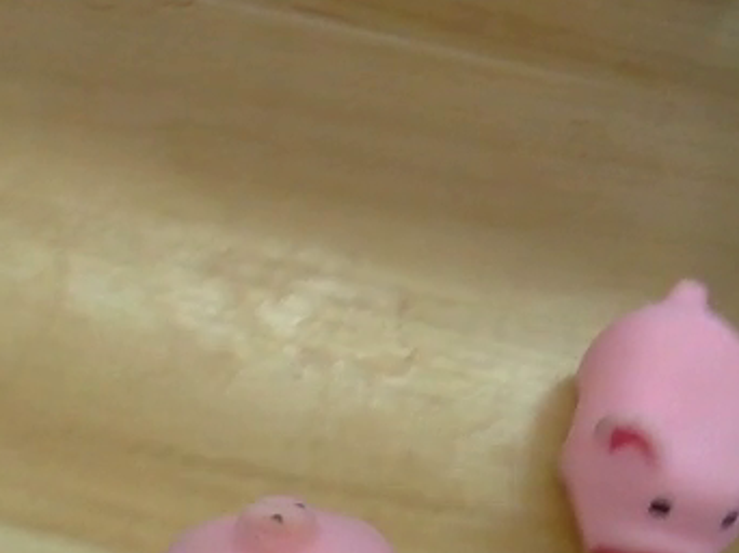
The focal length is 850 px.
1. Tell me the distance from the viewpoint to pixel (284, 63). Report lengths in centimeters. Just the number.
20.2
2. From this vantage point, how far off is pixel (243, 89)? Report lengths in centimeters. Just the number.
19.6
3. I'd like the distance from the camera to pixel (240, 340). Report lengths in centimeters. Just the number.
16.2
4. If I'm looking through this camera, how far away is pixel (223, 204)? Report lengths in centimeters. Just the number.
17.8
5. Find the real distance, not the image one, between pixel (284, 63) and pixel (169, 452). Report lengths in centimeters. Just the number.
9.9
